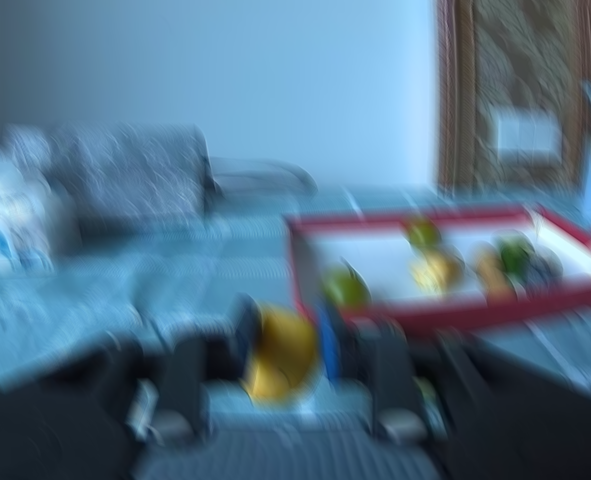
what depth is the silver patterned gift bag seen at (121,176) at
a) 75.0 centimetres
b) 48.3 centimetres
b) 48.3 centimetres
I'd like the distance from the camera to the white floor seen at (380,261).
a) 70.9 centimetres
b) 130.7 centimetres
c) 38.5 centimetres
c) 38.5 centimetres
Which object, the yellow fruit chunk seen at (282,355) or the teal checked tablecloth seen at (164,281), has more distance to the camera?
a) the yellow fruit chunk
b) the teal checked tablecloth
b) the teal checked tablecloth
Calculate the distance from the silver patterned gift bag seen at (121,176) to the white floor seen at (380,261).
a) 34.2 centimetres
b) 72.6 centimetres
a) 34.2 centimetres
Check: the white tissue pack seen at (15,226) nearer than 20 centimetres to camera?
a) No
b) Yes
a) No
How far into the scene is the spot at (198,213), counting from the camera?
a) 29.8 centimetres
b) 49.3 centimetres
b) 49.3 centimetres
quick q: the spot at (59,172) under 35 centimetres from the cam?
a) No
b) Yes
a) No
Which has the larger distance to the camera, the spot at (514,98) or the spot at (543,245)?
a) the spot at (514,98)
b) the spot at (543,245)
a) the spot at (514,98)
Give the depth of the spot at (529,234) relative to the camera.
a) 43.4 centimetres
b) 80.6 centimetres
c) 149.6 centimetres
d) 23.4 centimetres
a) 43.4 centimetres
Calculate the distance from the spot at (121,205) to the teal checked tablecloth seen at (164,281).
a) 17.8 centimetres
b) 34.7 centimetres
a) 17.8 centimetres
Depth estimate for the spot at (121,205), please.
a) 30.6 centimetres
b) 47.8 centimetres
b) 47.8 centimetres
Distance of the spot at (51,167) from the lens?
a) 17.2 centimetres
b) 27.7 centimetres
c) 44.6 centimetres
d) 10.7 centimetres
c) 44.6 centimetres
